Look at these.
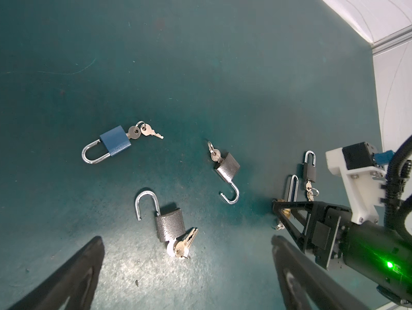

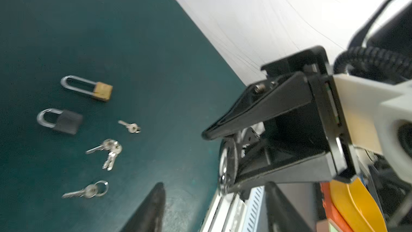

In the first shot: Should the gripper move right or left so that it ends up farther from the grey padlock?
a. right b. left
b. left

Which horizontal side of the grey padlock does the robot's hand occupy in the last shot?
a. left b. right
b. right

